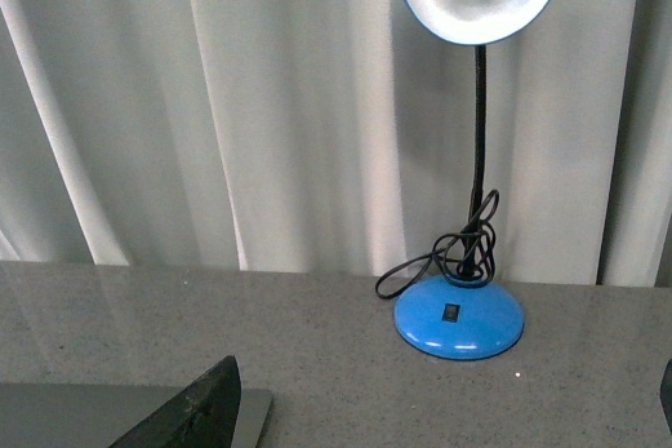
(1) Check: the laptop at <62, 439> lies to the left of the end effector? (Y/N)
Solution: Y
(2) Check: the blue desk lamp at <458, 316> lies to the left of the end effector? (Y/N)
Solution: N
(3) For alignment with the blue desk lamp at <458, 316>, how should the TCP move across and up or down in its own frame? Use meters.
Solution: right 0.051; down 0.245
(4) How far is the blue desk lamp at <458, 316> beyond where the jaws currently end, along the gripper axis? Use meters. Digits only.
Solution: 0.346
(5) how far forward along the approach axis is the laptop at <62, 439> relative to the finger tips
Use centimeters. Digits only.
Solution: 20.3
